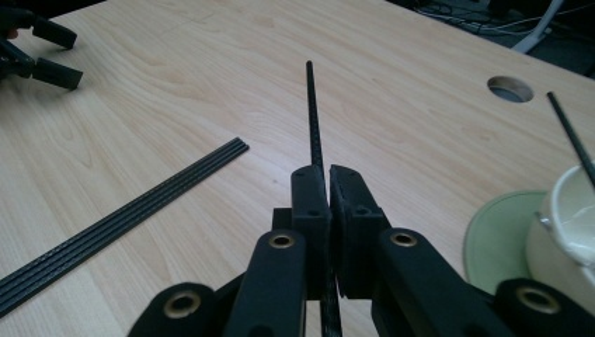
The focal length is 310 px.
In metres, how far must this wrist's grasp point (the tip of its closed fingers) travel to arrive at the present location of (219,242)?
0.149

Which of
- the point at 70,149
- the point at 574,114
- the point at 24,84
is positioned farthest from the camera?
the point at 24,84

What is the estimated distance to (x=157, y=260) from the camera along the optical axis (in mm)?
226

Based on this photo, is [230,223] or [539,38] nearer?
[230,223]

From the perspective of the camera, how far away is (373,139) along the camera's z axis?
0.985ft

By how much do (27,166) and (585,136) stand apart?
538mm

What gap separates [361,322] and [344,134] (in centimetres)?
17.1

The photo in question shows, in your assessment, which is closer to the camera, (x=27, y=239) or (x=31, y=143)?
(x=27, y=239)

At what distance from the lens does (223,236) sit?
0.237 metres

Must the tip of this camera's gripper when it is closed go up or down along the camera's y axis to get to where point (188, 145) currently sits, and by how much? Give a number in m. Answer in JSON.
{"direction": "up", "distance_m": 0.029}

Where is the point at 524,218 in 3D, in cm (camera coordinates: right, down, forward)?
(18.4, 4.1, 24.5)

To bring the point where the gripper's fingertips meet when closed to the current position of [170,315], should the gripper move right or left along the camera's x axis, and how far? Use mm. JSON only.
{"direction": "left", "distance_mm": 31}

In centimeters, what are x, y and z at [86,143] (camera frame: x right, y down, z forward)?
(-20.5, -2.4, 29.5)

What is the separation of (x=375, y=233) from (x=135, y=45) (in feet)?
1.449

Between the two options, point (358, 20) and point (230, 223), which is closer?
point (230, 223)

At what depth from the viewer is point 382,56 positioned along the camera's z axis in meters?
0.387

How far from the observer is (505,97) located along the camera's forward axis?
0.348 m

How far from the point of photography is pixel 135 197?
259 mm

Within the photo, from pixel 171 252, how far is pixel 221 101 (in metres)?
0.172

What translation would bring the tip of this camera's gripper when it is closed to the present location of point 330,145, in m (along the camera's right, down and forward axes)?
(0.024, -0.029, 0.183)

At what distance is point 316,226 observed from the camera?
76 millimetres

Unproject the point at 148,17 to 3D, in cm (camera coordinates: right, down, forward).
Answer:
(-22.1, -22.4, 45.0)

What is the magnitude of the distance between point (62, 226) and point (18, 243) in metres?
0.030

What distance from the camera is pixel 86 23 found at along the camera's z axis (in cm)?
44.0

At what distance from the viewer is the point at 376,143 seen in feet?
0.973

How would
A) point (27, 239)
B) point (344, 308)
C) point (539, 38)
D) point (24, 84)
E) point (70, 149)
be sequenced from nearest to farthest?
point (344, 308)
point (27, 239)
point (70, 149)
point (24, 84)
point (539, 38)

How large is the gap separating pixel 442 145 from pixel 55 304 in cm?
33.9
